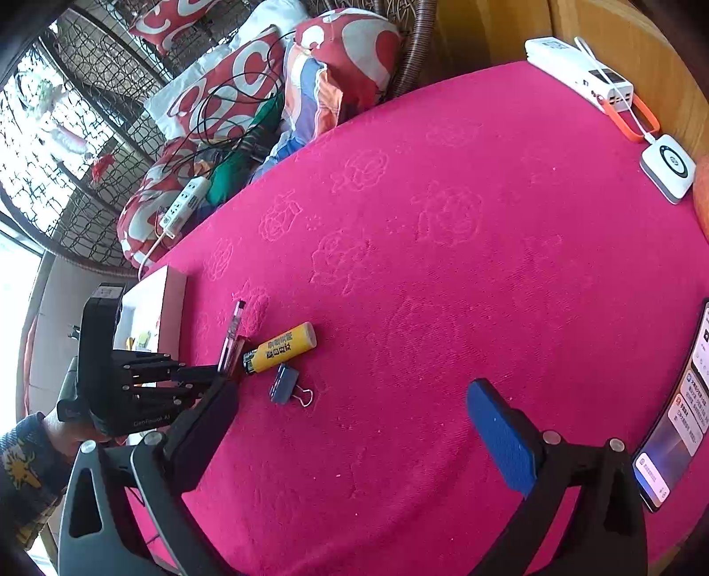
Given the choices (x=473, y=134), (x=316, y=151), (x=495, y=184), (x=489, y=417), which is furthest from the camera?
(x=316, y=151)

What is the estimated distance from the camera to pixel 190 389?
21.1 cm

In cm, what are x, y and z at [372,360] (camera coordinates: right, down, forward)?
(1.6, 4.6, 20.1)

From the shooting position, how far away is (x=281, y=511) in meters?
0.190

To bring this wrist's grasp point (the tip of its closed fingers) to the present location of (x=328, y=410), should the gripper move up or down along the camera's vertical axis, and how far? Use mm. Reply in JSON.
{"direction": "down", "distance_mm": 52}

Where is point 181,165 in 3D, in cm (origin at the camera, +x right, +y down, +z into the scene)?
(-41.6, -32.6, 51.0)

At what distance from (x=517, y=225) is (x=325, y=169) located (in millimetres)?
215

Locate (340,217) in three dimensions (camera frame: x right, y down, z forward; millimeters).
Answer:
(-12, -80, 257)

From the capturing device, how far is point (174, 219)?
41.1 centimetres

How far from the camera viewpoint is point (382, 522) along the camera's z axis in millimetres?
155

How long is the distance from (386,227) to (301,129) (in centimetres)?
24.6

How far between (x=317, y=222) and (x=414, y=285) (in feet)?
0.409

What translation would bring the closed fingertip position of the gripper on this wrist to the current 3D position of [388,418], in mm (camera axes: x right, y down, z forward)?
(25, 49, 53)

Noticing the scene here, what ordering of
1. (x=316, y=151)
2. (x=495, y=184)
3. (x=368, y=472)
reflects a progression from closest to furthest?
(x=368, y=472) < (x=495, y=184) < (x=316, y=151)

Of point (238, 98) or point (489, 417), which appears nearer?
point (489, 417)

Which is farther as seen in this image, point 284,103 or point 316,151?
point 284,103

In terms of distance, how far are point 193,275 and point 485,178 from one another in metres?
0.390

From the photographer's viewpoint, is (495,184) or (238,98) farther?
(238,98)

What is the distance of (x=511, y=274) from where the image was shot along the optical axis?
0.172 metres

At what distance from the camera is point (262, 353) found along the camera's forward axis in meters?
0.233

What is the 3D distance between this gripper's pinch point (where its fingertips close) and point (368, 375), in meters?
0.073

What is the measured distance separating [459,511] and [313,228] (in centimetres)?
28.0

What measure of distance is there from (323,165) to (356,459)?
30.3 cm

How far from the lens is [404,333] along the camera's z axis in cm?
19.6

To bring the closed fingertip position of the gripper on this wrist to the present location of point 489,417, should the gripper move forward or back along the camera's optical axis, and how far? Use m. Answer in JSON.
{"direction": "back", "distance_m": 0.043}

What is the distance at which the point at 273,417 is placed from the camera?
8.82 inches

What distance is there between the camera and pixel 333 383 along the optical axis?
209mm
